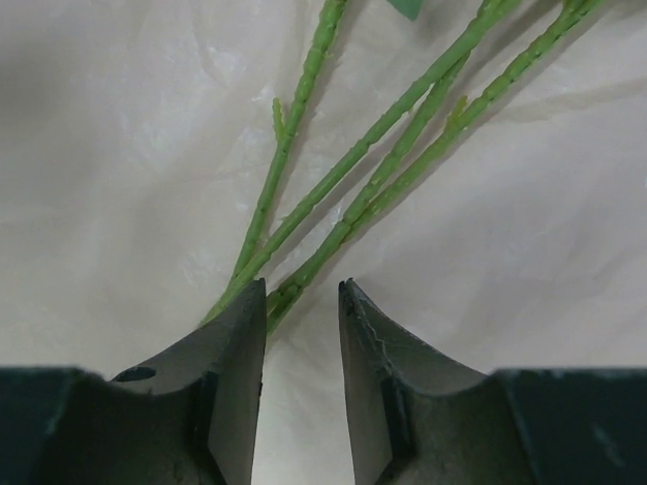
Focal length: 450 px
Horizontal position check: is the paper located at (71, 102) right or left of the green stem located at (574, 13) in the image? Left.
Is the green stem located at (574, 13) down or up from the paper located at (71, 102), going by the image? Up.
